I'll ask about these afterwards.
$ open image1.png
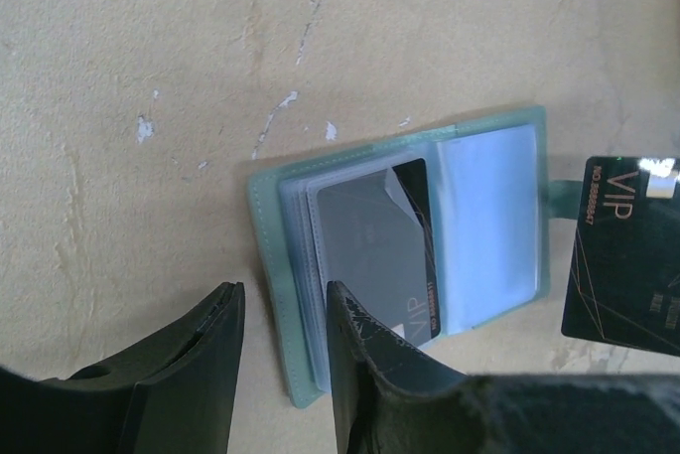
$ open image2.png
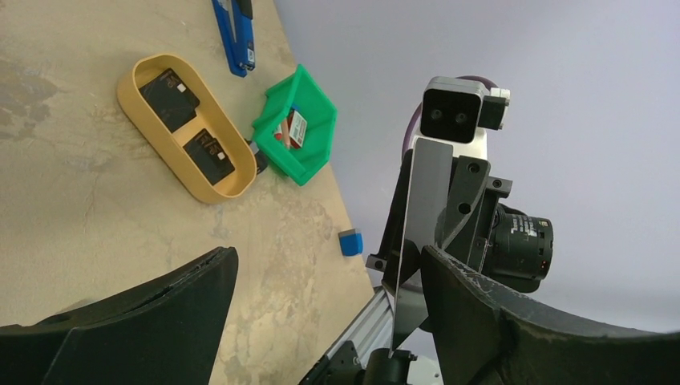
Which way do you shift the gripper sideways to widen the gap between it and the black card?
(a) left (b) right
b
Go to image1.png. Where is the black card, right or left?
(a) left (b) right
b
